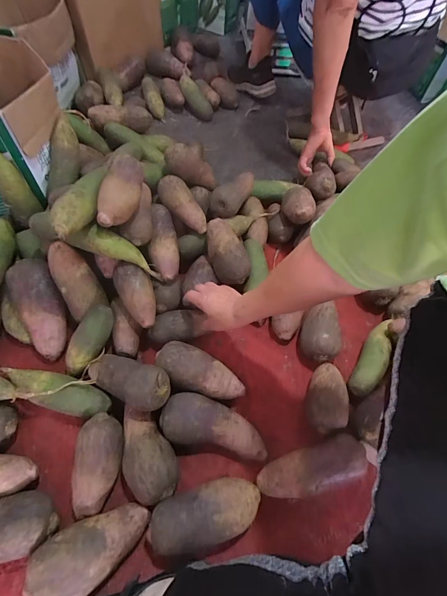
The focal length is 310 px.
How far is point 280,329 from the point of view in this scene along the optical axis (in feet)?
2.076

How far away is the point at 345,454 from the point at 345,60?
82.1 cm

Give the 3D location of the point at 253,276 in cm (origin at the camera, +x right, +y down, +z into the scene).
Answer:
(6.4, -4.6, 66.7)

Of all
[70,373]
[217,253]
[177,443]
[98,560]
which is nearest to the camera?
[98,560]

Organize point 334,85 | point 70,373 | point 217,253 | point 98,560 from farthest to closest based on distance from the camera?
point 334,85, point 217,253, point 70,373, point 98,560

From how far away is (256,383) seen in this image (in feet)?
1.964

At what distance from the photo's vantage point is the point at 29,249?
655mm

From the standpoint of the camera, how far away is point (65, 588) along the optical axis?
39.2 centimetres

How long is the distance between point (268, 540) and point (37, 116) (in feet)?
2.769

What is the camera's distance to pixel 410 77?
2.654 ft

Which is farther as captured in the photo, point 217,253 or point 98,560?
point 217,253

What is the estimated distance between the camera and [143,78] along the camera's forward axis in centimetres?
110.9

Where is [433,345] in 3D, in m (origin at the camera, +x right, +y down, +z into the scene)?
(0.250, 0.056, 0.373)

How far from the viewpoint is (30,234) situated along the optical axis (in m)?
0.637

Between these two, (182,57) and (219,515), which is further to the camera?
(182,57)

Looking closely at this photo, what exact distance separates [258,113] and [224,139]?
0.761ft

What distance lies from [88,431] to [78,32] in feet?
4.081

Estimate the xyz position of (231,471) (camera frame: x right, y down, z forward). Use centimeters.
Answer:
(1.3, 29.1, 52.5)

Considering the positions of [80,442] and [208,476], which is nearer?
[80,442]

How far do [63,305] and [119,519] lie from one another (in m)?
0.374

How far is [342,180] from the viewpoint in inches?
32.91

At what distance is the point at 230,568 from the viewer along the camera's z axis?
0.277 metres

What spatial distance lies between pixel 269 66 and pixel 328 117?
0.584 m
